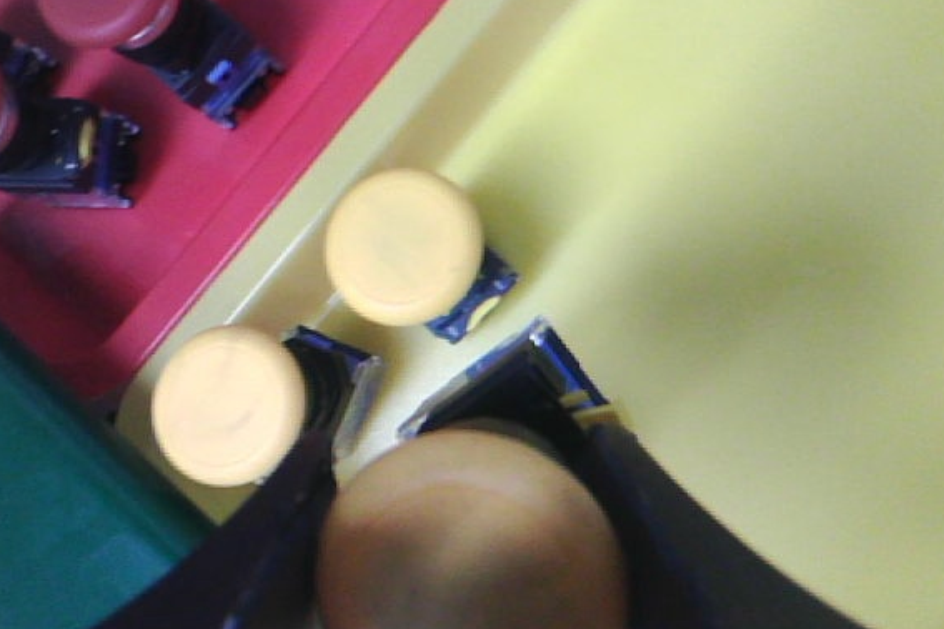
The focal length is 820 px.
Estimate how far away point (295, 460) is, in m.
0.102
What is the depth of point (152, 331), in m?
0.252
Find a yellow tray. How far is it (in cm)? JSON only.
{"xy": [705, 104], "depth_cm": 26.0}
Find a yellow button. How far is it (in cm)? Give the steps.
Position in the image: (232, 391)
Endpoints: (176, 468), (281, 343)
Size in pixels = √((281 − 176)² + (468 − 343)²) = 163 px
True size ≈ 3.9 cm
Distance from the camera = focal length × true size ÷ size in pixels = 820 × 3.9 ÷ 163 = 19.6 cm
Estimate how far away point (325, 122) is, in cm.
25.1
